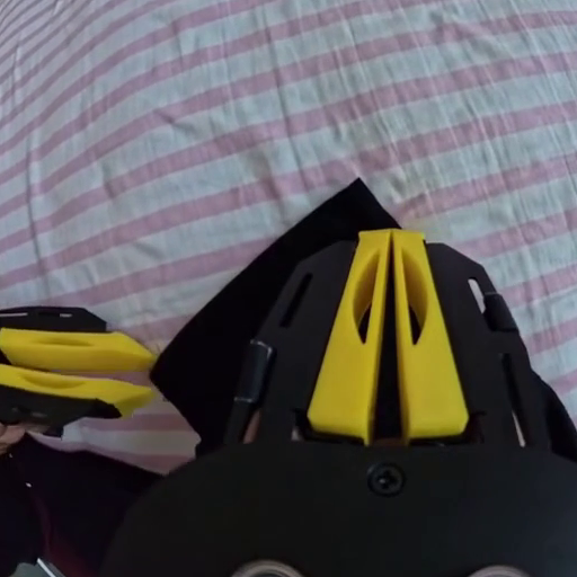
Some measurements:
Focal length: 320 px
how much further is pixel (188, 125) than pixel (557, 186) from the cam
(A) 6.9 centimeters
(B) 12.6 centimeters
A
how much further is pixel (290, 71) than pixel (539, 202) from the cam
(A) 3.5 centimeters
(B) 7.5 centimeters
A
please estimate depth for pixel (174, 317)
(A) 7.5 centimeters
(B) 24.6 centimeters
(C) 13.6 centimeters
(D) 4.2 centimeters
B
